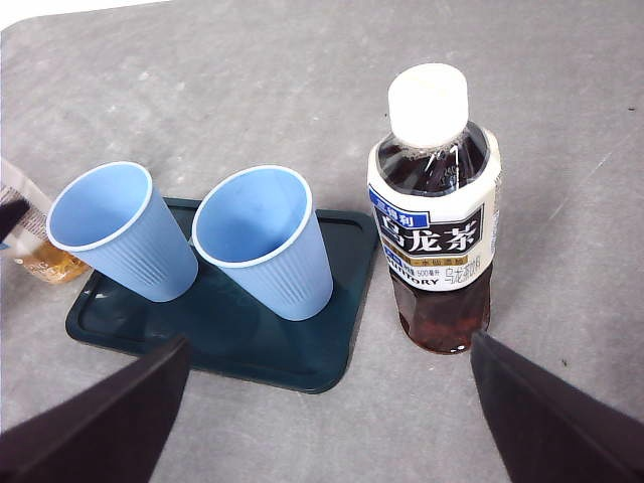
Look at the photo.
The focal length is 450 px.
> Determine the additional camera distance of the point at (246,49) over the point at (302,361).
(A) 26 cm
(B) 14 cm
(A)
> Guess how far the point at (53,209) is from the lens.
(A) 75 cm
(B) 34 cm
(B)
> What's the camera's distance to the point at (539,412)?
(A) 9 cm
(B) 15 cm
(A)
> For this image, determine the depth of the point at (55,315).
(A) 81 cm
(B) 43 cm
(B)
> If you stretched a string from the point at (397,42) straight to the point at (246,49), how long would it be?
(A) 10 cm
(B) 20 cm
(B)
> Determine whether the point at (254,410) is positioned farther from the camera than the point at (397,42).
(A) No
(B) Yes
(A)
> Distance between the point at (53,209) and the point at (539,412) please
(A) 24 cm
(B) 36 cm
(B)
